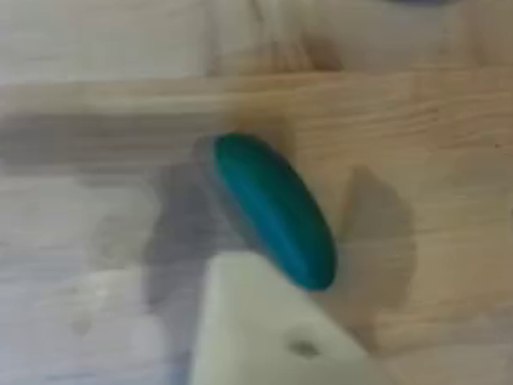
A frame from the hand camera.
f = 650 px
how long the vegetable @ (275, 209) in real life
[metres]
0.088 m.
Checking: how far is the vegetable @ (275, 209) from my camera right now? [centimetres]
30.9 cm.
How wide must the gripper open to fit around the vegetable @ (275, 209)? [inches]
1.3 in.
